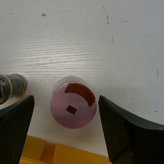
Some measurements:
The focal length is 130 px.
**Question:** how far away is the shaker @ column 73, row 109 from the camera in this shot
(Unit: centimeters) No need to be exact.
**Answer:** I'd say 13 cm.

